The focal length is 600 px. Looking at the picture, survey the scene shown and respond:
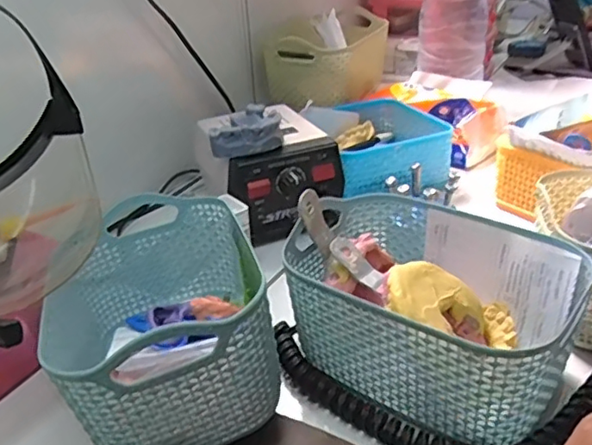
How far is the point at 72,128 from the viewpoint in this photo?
39.7 centimetres

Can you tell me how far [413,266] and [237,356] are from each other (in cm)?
12.3

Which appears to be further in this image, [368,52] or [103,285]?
[368,52]

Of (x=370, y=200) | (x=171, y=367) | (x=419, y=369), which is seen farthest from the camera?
(x=370, y=200)

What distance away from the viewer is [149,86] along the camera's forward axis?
2.152 feet

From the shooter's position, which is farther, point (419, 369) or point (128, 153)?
point (128, 153)

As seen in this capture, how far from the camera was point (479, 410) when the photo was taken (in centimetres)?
30.4

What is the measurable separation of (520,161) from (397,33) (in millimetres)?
444

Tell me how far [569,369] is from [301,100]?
1.394ft

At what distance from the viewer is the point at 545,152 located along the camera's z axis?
50.0 cm

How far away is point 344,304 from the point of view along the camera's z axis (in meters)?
0.328

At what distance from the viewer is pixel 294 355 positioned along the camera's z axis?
1.262 feet

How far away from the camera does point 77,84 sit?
25.89 inches

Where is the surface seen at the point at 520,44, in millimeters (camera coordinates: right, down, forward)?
(385, -306, 1023)

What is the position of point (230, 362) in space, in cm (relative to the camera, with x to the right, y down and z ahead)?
(-3.2, 6.9, 29.5)

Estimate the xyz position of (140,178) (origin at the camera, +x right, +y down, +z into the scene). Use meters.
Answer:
(-0.180, -0.051, 0.697)

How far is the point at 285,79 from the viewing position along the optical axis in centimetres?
68.3

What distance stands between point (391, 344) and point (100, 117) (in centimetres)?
48.3

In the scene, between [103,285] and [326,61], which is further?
[326,61]

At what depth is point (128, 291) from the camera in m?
0.433

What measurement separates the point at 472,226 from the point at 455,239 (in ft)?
0.057

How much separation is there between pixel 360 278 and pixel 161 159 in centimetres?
39.0

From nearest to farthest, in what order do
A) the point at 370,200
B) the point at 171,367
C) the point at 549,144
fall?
the point at 171,367 → the point at 370,200 → the point at 549,144
